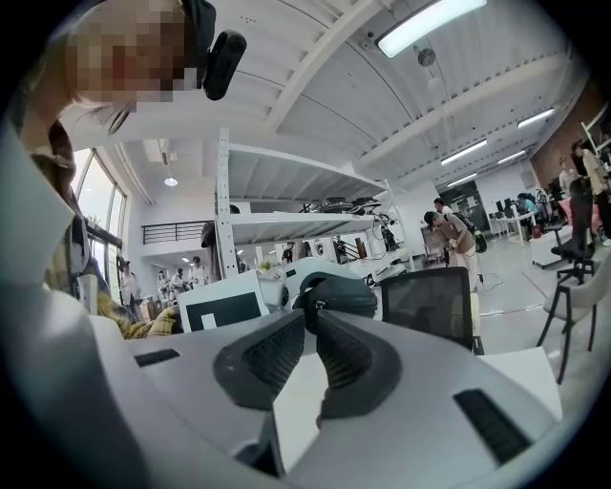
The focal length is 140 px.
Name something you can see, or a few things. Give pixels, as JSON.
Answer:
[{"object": "case", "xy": [342, 291]}]

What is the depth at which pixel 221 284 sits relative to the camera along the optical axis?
10.3cm

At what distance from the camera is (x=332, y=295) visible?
123 millimetres

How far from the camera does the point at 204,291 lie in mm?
97
